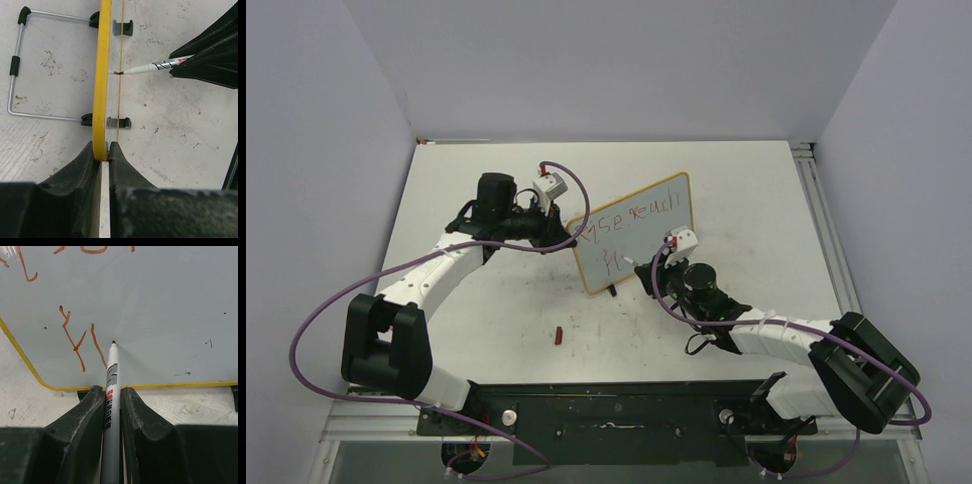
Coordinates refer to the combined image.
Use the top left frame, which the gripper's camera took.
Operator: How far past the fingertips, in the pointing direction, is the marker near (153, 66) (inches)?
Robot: 4.8 in in the pointing direction.
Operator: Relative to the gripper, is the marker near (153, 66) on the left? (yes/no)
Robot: no
